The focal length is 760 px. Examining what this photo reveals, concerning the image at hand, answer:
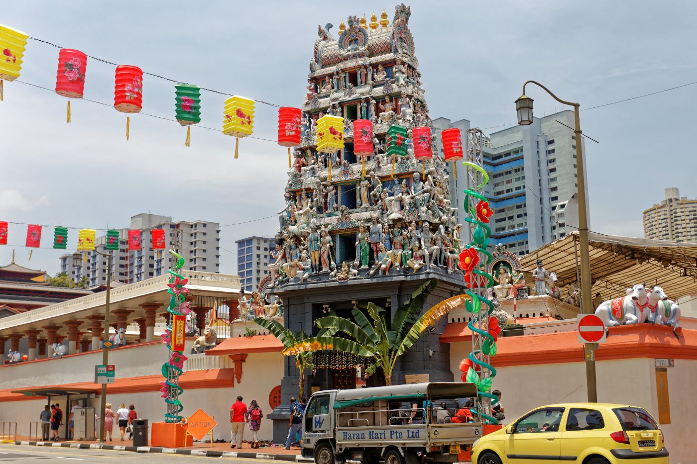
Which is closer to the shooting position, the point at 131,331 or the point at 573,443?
the point at 573,443

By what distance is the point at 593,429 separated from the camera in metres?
13.8

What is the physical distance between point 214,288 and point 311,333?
12163 millimetres

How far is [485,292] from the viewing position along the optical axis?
2298 cm

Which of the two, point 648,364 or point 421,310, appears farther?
point 421,310

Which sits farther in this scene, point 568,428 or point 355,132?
point 355,132

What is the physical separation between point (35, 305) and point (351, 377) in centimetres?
4953

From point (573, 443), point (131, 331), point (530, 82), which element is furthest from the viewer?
point (131, 331)

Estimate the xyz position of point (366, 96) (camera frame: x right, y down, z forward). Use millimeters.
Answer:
(755, -5785, 32562)

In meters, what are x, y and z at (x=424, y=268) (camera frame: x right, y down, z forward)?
(2.89, 1.38, 28.97)

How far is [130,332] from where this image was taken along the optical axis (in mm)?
62719

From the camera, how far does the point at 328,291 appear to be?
31.0 meters

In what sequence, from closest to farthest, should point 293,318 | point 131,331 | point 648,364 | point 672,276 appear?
point 648,364 < point 293,318 < point 672,276 < point 131,331

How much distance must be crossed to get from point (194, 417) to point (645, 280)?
24866 millimetres

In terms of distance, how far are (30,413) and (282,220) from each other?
68.2ft

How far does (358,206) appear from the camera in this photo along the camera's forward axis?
31.8 m

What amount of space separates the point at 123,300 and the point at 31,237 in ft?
34.0

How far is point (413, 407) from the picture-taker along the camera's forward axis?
1747 cm

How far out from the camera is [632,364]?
21.2m

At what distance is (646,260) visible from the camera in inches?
1282

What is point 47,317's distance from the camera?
51.8m

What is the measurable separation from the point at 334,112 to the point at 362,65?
94.6 inches

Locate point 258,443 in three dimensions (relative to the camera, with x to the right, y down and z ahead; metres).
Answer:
(-3.43, 8.09, 29.12)
